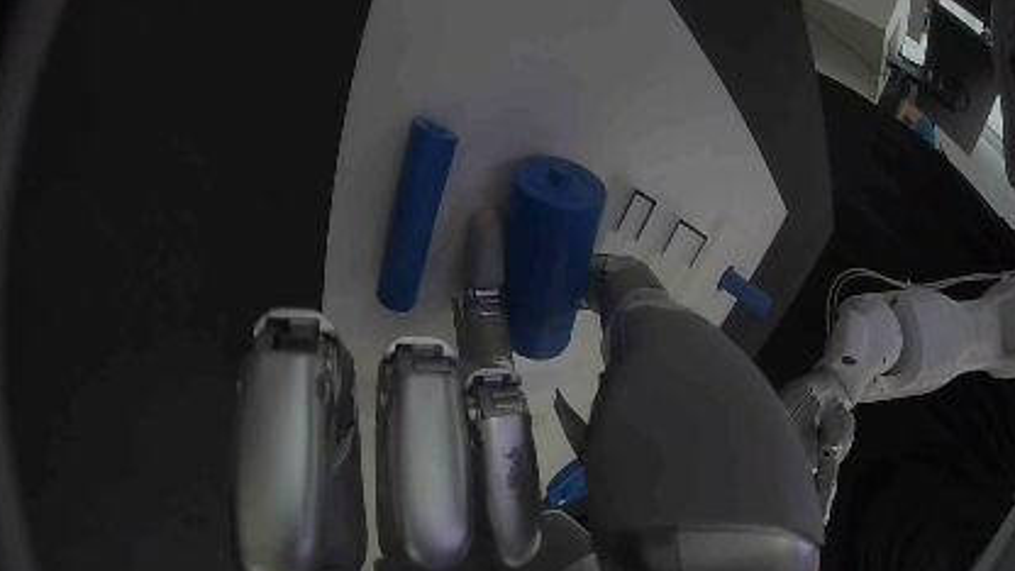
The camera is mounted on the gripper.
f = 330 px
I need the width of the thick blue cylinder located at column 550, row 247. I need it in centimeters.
3.0
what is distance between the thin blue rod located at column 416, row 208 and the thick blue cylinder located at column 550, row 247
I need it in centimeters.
4.3
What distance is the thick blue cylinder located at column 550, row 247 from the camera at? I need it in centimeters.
10.4
